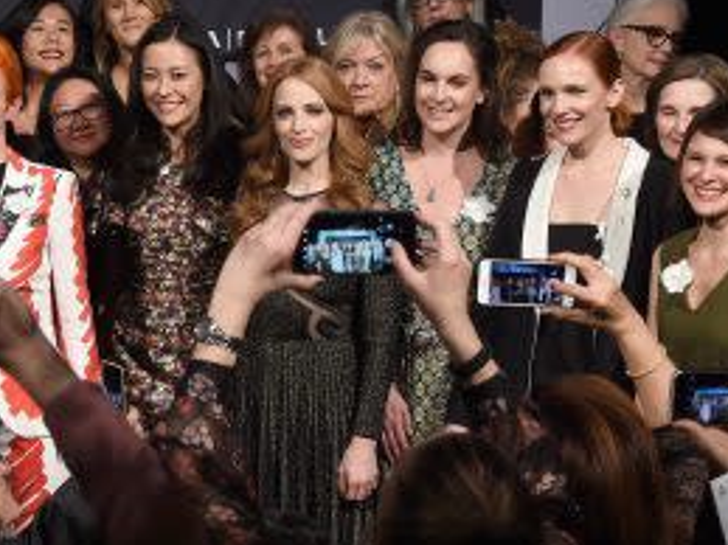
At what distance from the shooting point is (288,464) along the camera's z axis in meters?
3.88

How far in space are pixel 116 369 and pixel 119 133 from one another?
24.1 inches

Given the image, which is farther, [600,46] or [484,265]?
[600,46]

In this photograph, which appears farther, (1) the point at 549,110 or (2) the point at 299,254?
(1) the point at 549,110

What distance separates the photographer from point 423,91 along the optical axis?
417cm

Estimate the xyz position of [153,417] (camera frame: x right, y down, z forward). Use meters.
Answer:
(-0.47, 0.32, 4.00)

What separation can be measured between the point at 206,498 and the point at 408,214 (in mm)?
1107

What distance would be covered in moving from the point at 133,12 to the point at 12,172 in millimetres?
1460

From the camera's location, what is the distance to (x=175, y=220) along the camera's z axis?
13.4 feet

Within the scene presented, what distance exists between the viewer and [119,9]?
5.15 meters

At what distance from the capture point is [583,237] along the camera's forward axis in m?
3.91

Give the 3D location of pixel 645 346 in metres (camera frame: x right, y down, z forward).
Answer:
(0.48, 0.13, 3.17)

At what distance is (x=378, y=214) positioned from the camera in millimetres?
2993

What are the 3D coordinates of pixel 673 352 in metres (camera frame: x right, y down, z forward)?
(0.60, 0.16, 3.60)

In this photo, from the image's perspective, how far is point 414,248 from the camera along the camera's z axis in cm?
308

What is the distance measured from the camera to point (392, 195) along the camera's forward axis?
4.10m

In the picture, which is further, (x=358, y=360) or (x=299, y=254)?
(x=358, y=360)

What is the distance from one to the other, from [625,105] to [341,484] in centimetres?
155

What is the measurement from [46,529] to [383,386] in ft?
2.55

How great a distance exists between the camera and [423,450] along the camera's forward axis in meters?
1.98

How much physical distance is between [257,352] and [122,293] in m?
0.41
